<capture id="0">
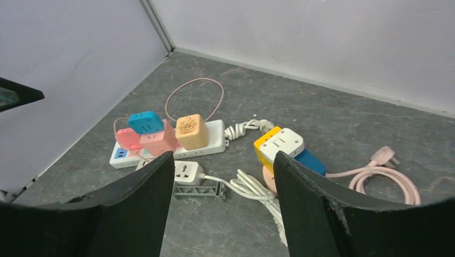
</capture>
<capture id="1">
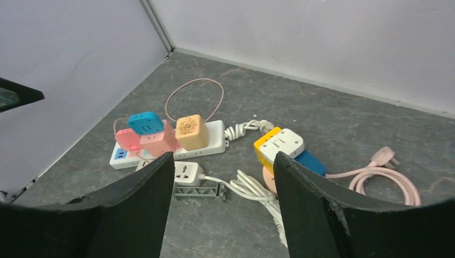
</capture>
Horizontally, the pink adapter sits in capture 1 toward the left.
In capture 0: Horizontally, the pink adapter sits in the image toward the left.
